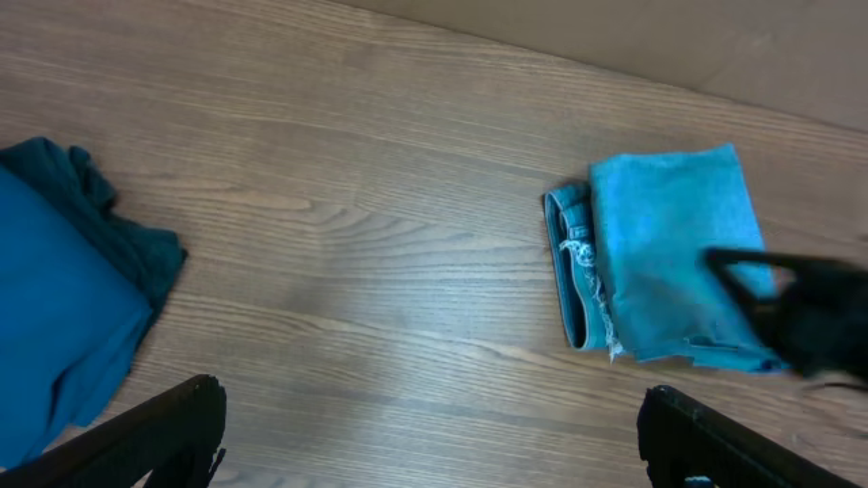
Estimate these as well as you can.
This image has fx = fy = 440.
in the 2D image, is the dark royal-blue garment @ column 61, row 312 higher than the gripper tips Yes.
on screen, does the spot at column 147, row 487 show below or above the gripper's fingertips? In the frame, the spot at column 147, row 487 is below the gripper's fingertips.
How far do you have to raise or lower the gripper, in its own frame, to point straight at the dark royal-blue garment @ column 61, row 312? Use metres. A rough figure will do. The gripper should go 0.12 m down.
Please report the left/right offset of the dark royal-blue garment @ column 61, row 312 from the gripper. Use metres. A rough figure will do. Close to 0.29 m left.
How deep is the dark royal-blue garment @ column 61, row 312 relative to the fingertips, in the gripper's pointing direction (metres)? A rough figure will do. 0.21 m along the approach axis.
